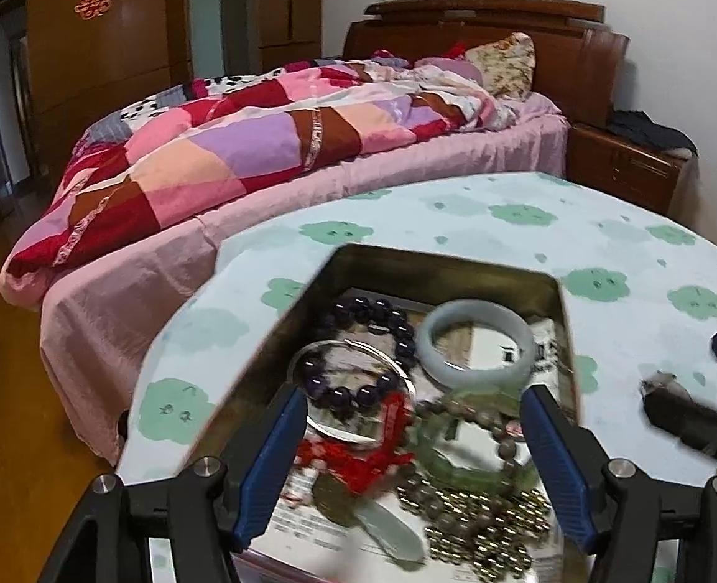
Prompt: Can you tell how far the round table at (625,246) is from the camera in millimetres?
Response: In this image, the depth of the round table at (625,246) is roughly 309 mm.

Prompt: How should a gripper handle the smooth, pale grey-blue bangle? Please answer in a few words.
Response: Gently, without squeezing or dropping it.

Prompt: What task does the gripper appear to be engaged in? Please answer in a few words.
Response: Picking up or sorting jewelry.

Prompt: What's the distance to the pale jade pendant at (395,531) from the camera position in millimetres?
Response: The distance from the camera to the pale jade pendant at (395,531) is 137 mm.

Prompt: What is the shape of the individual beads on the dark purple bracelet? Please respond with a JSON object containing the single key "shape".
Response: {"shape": "round"}

